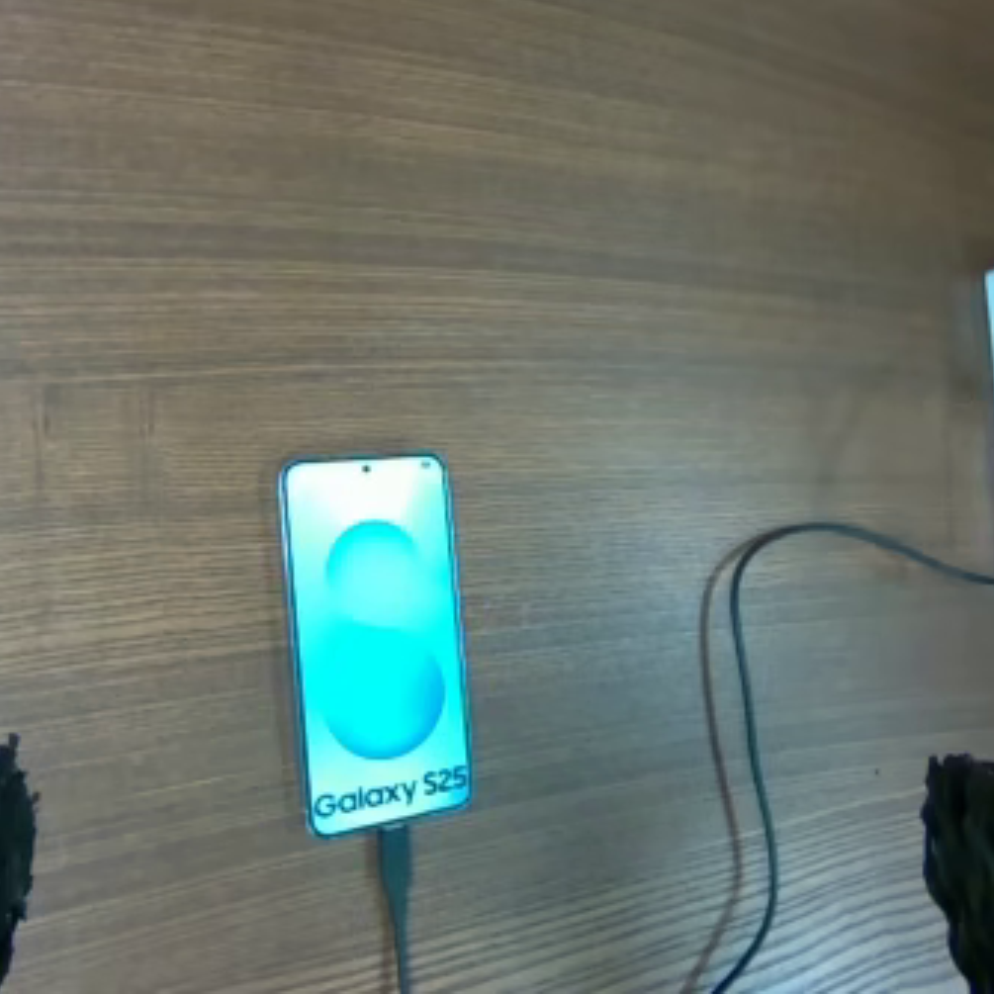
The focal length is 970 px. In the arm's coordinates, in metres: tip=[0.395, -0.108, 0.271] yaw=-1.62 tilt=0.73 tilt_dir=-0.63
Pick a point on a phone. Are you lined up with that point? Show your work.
Phone: pixel (372, 603)
Going straight down, the gripper lands at: (145, 650)
Offset right in the image ≈ 0.084 m
Offset up in the image ≈ 0.017 m
Image right, in the arm's axes = (cos(yaw), sin(yaw)) = (cos(-1.62), sin(-1.62)) = (-0.049, -0.999)
Image up, in the arm's axes = (-sin(yaw), cos(yaw)) = (0.999, -0.049)
Move = offset right × image right + offset up × image up = 0.084 × (-0.049, -0.999) + 0.017 × (0.999, -0.049) = (0.013, -0.085) m
New position = tip + move = (0.395, -0.108) + (0.013, -0.085) = (0.408, -0.193) m
Distance to move = √(0.013² + (-0.085)²) = 0.086 m
Lined up (within 0.02 m)? 0.086 ≥ 0.02, so no
